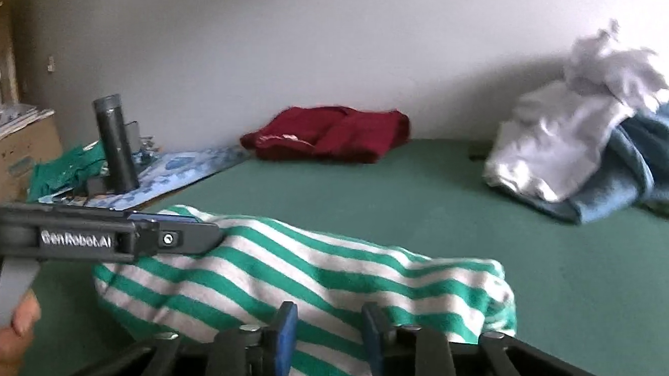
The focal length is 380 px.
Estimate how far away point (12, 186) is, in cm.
96.1
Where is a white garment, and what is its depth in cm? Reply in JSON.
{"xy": [552, 143], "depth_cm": 40.6}
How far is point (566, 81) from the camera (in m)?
0.444
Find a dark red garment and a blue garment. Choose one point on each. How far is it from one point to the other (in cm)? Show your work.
Dark red garment: pixel (327, 132), depth ≈ 61.7 cm
Blue garment: pixel (650, 161), depth ≈ 32.3 cm
Gap in the image plane ≈ 39.3 cm
Depth gap = 61.7 - 32.3 = 29.4 cm
Total distance = √(gap in the image plane² + depth gap²) = √(39.3² + 29.4²) = 49.1 cm
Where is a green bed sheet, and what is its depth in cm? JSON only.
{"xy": [630, 296], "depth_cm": 22.1}
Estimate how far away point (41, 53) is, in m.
1.346
